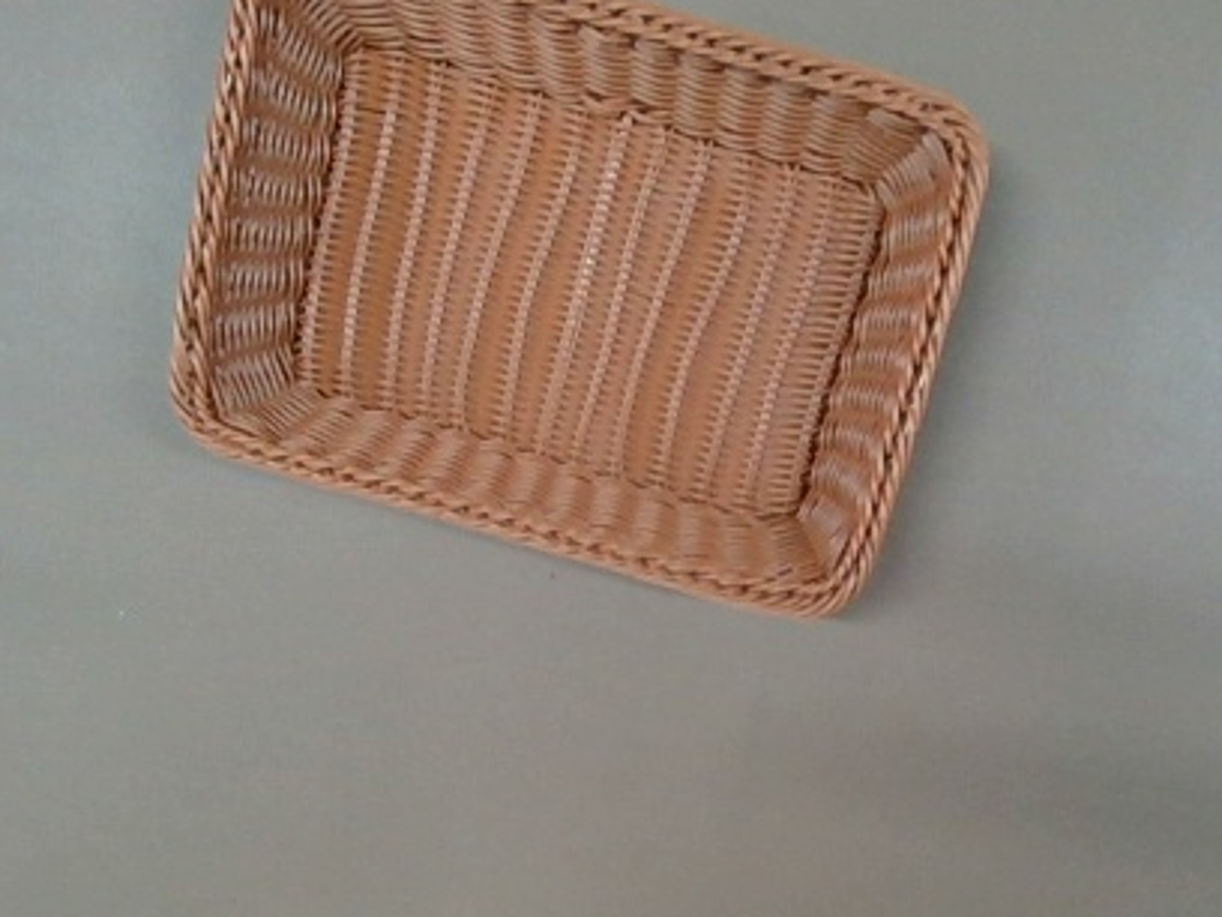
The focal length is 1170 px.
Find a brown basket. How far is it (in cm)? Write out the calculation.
Position in the image: (576, 271)
Endpoints: (208, 161), (929, 373)
Size in the image = sqrt((929 - 208)^2 + (373 - 161)^2) = 752 px
Physical size ≈ 34.2 cm
Distance = focal length * physical size / size in the image = 1170 * 34.2 / 752 = 53.2 cm
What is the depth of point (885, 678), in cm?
62.3
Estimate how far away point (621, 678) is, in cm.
62.7
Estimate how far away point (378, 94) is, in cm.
56.8
